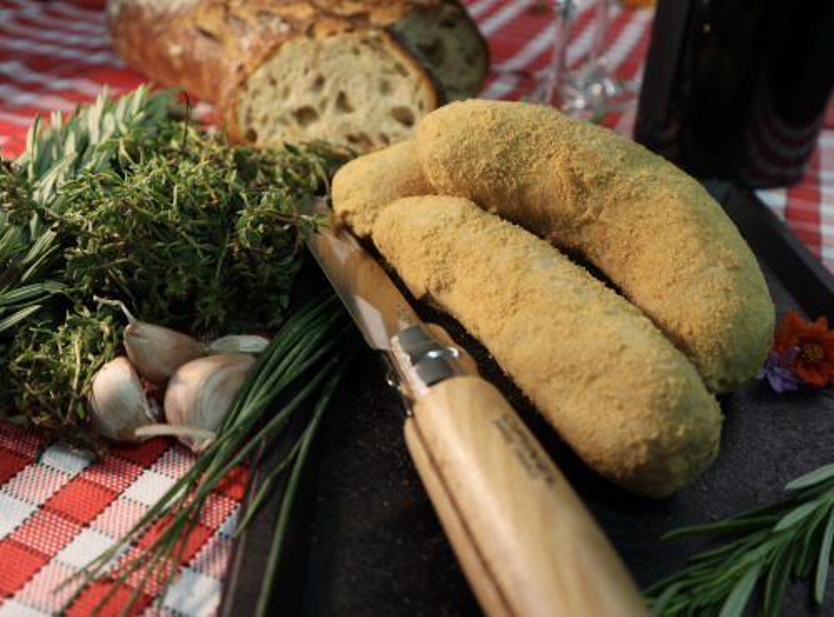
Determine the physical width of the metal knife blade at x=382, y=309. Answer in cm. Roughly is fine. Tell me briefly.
Around 2 cm, I'd say.
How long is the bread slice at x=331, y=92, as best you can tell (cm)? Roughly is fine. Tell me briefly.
Roughly 10 cm at its longest.
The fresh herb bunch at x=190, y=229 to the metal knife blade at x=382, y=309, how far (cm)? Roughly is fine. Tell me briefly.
Just about 7 cm.
